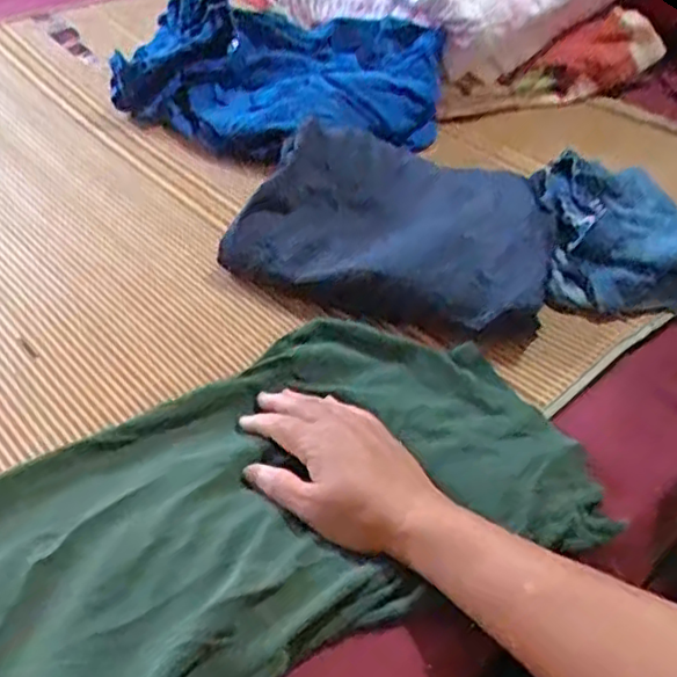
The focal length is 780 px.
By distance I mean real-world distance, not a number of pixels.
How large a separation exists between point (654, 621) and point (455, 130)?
0.77 m

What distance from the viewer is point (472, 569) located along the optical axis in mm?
452

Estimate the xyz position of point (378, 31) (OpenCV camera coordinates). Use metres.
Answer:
(0.052, -0.395, 0.997)

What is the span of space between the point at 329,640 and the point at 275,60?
2.481ft

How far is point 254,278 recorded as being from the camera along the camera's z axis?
0.71 metres

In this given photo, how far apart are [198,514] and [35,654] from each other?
0.12 m

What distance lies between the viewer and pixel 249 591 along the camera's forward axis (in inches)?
17.44

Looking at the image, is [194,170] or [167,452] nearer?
[167,452]

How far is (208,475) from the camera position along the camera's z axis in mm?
528

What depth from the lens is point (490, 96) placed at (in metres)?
1.08

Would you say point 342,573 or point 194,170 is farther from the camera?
point 194,170

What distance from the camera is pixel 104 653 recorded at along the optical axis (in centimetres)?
41.8

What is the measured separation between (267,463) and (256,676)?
0.513 feet

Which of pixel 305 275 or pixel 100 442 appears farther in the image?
pixel 305 275

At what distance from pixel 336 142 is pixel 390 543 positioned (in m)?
0.45

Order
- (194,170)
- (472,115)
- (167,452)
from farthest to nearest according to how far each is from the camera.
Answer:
(472,115) > (194,170) > (167,452)

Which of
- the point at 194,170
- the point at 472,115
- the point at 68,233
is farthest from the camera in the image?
the point at 472,115

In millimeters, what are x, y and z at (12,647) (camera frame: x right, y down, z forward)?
(-177, 167, 421)

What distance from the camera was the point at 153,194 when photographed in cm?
85.0

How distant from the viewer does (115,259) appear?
2.445ft

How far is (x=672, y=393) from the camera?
0.63 m

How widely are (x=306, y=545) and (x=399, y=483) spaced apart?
0.231 feet

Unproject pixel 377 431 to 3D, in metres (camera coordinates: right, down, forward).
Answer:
(0.027, 0.066, 0.548)
